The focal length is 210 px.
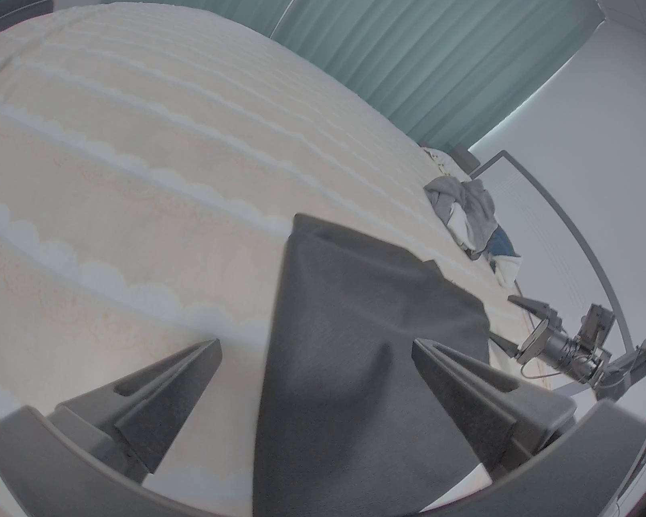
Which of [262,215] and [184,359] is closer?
[184,359]

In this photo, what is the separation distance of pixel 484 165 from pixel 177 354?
1831 mm

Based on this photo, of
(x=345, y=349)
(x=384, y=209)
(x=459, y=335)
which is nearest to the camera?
(x=345, y=349)

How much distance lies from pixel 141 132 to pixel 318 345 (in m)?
0.196

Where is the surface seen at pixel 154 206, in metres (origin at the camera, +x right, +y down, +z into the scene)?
(-0.099, -0.029, 0.098)

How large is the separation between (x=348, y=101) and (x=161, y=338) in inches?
32.40

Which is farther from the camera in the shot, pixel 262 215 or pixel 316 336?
pixel 262 215

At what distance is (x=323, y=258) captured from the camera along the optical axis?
0.136m

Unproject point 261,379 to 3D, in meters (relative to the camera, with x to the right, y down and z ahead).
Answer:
(-0.030, 0.060, 0.092)

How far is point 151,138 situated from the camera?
112mm

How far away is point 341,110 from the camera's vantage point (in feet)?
1.528

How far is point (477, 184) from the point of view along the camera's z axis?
472 millimetres

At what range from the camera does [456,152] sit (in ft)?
4.596

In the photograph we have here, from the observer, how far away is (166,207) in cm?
10.3

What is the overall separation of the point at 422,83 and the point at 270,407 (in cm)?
177.6

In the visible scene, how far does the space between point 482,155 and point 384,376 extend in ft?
6.254

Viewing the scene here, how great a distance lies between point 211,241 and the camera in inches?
4.39

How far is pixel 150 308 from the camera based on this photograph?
0.253 feet

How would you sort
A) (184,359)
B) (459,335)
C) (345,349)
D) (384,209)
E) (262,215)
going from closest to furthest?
(184,359) → (345,349) → (262,215) → (459,335) → (384,209)

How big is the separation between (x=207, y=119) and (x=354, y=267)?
19.1 centimetres

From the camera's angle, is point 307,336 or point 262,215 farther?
point 262,215

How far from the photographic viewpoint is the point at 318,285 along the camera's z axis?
12.4 centimetres

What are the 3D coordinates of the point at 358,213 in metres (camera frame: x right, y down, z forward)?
(0.040, -0.049, 0.225)
